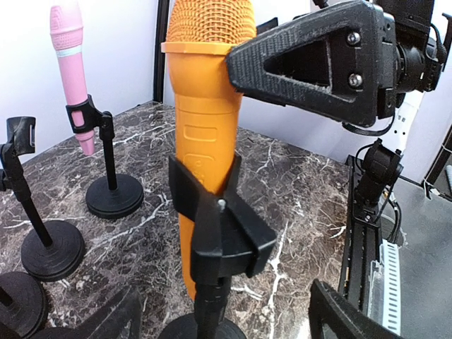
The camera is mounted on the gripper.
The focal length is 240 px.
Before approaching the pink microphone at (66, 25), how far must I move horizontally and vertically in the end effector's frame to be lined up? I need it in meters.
Move 0.185 m left and 0.159 m up.
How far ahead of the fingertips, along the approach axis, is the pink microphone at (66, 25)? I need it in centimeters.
Still 19.9 cm.
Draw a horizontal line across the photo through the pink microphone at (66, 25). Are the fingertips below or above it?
In the photo, the fingertips are below the pink microphone at (66, 25).
